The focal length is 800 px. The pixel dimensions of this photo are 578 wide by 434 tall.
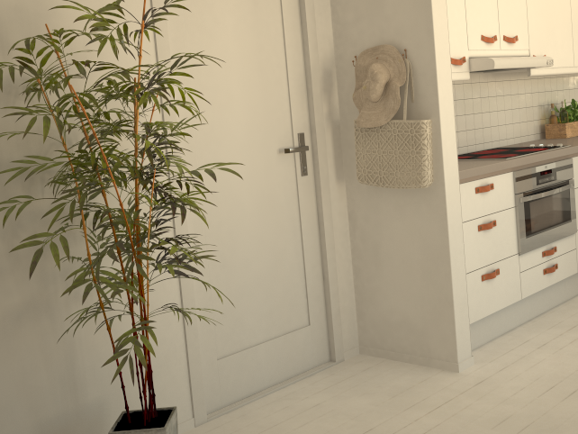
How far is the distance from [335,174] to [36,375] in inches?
68.8

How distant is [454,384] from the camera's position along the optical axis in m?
3.60

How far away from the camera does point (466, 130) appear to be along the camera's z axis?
4849 mm

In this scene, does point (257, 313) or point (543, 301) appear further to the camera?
point (543, 301)

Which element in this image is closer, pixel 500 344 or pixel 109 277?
pixel 109 277

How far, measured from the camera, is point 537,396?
3364 mm

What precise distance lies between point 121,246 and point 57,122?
0.42m

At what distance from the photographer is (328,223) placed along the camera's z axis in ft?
13.0

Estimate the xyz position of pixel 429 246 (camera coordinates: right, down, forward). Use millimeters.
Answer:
(666, 138, 3753)

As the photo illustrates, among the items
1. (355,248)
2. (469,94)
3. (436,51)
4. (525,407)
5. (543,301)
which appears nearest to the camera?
(525,407)

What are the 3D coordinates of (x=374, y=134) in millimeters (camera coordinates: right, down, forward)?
(407, -394, 3790)

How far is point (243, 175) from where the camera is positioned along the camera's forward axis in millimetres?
3632

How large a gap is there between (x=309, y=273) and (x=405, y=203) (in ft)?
1.93

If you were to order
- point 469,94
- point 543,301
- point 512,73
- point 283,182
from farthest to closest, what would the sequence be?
point 512,73
point 469,94
point 543,301
point 283,182

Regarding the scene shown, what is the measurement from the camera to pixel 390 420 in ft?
10.8

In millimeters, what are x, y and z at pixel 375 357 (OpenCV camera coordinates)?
(445, 713, 4103)

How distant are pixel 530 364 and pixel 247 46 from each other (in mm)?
1992

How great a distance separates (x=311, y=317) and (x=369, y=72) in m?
1.23

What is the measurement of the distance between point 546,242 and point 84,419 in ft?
8.72

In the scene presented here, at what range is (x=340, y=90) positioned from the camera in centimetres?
399

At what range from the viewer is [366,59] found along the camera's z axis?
3800 mm

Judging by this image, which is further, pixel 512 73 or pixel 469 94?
pixel 512 73

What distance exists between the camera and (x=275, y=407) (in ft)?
11.7
